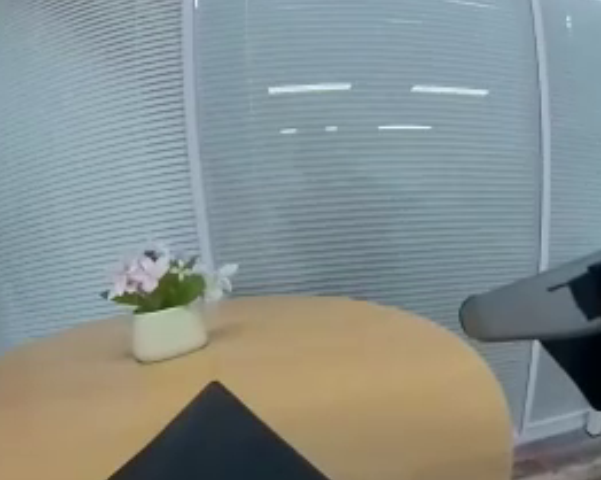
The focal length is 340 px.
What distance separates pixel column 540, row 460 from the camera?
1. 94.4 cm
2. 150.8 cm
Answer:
1
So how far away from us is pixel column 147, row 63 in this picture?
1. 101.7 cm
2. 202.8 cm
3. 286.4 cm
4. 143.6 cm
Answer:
1
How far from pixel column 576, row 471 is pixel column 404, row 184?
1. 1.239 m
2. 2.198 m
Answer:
1
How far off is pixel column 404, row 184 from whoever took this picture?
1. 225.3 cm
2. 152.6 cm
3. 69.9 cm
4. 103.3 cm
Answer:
4
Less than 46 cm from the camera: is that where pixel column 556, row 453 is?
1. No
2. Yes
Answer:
1
